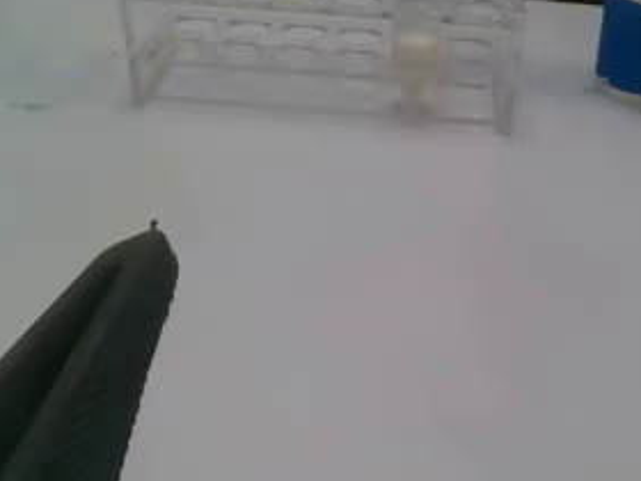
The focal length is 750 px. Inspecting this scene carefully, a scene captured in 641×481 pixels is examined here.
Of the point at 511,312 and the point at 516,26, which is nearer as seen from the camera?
the point at 511,312

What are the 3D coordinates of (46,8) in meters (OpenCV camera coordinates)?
(-0.209, -0.178, 0.612)

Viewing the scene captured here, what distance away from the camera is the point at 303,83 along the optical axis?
0.503 m

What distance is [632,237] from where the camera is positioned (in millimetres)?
379

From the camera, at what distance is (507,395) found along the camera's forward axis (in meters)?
0.294

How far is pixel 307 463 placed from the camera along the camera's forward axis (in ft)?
0.884

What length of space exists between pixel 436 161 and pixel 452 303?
123 mm

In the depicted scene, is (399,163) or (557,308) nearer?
(557,308)

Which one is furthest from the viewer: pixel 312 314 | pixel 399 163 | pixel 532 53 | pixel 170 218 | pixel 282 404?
pixel 532 53

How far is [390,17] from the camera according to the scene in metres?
0.469

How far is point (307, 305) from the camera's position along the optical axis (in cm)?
33.8

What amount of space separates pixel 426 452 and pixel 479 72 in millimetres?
310

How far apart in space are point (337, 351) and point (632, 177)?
22.4 centimetres

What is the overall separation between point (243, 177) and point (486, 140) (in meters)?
0.151

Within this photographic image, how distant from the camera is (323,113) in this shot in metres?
0.480

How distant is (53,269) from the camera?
0.359 metres

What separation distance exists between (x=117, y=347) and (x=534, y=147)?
0.395 metres

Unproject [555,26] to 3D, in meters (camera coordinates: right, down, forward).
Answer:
(0.194, -0.175, 0.607)

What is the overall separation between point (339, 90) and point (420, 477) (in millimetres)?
296

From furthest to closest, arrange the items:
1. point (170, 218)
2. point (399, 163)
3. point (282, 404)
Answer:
point (399, 163)
point (170, 218)
point (282, 404)

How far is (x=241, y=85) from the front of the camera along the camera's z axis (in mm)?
503

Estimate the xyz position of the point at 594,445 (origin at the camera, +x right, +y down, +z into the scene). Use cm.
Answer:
(10.6, 7.9, 27.3)

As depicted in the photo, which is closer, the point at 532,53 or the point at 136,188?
the point at 136,188
